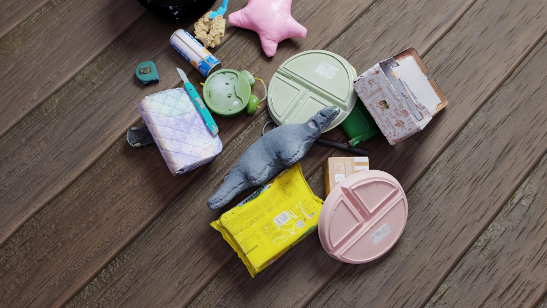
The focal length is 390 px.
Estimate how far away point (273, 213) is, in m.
0.85
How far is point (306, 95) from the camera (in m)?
0.94
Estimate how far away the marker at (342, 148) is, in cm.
97.5
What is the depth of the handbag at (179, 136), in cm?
91.7
